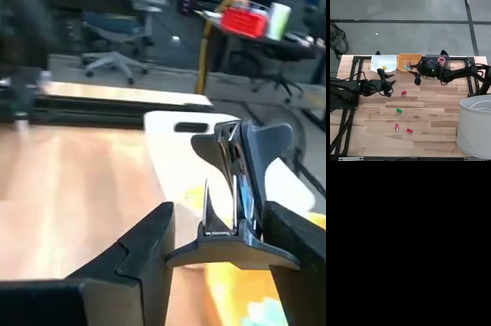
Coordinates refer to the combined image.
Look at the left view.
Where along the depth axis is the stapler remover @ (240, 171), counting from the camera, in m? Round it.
0.10 m
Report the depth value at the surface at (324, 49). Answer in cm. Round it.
219 cm
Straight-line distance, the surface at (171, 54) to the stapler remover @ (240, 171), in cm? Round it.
364 cm
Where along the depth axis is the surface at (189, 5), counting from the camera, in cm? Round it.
325 cm
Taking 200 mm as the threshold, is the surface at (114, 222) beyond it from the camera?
yes
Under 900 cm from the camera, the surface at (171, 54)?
yes
